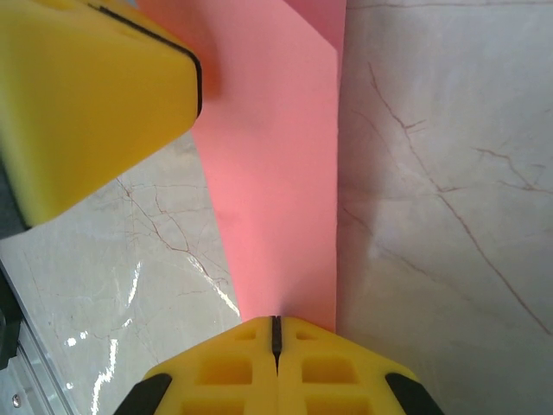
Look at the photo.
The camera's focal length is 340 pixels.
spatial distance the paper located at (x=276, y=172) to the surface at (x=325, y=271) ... 26 millimetres.
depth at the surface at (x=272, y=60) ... 72 millimetres.
